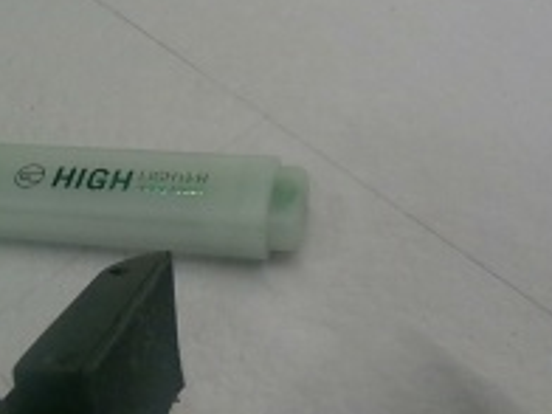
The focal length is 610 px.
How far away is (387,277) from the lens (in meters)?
0.143

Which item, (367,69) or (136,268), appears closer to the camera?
(136,268)

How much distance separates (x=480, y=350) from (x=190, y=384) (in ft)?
0.209

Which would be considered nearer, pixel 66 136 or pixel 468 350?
pixel 468 350

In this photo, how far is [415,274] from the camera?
14.3cm

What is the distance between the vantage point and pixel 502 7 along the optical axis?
20.2cm

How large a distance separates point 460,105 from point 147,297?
0.123m

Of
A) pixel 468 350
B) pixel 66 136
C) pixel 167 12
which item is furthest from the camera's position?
pixel 167 12

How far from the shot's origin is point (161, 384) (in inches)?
3.50

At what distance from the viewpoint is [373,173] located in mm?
163

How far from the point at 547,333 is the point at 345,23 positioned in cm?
11.8

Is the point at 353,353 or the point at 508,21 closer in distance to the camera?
the point at 353,353

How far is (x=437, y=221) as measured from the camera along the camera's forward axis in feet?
0.499

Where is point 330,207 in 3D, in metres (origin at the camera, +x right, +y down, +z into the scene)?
(0.014, 0.000, 0.157)

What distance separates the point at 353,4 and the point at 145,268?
0.480 feet

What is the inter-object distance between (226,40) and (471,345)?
123 mm

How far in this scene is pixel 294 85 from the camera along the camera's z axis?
18.5cm

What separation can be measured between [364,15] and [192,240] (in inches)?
4.15

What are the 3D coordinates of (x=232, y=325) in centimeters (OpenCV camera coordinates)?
(-1.0, 2.7, 13.8)

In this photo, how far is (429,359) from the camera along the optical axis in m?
0.130

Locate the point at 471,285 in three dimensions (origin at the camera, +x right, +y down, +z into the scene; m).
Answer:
(0.046, 0.019, 0.140)

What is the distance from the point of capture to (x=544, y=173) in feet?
0.522

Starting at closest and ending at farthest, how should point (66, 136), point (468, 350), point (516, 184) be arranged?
point (468, 350), point (516, 184), point (66, 136)
